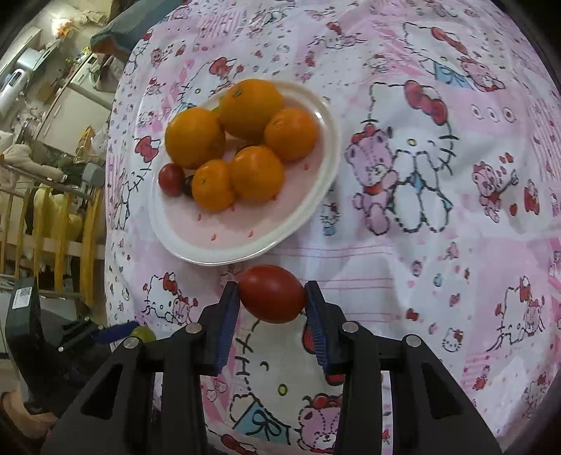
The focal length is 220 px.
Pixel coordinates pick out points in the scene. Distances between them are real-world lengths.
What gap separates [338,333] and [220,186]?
0.14m

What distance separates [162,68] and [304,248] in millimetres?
417

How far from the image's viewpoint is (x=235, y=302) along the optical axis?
10.7cm

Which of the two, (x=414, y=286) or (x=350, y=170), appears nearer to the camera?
(x=414, y=286)

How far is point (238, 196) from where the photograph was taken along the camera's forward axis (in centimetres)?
19.1

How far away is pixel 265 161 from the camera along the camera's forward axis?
0.15 metres

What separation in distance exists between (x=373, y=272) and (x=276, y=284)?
0.225 ft

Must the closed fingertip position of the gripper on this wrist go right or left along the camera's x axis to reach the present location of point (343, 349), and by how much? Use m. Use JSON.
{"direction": "right", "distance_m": 0.025}

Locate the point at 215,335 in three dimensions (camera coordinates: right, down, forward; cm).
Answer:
(-2.2, 4.0, 7.6)

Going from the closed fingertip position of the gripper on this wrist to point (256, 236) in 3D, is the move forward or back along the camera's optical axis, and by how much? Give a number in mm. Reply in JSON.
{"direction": "forward", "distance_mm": 32}

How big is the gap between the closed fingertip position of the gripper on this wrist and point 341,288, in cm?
4.7

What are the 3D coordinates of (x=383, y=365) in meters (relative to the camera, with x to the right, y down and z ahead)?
(0.042, 0.050, 0.063)

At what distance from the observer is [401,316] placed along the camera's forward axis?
0.11 meters

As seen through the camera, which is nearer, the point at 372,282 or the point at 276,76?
the point at 372,282

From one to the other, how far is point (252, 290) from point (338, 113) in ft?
0.52

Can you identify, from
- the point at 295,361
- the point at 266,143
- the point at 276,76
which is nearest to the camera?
the point at 295,361

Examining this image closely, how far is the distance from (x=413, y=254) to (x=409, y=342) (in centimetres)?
7.5

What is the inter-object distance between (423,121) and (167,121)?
1.002 feet

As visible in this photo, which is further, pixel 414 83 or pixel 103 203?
pixel 103 203

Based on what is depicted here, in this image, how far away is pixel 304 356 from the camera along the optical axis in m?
0.14

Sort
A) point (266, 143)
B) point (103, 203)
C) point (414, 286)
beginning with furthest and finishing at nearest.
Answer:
point (103, 203) → point (266, 143) → point (414, 286)

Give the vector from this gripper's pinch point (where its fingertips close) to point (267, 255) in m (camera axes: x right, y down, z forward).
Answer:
(-0.005, -0.019, 0.039)

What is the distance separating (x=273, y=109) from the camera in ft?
0.55

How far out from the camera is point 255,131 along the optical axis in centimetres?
17.6

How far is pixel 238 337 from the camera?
6.51 inches

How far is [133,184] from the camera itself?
224 mm

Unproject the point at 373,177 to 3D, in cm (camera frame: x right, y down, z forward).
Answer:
(7.5, -4.1, 14.3)
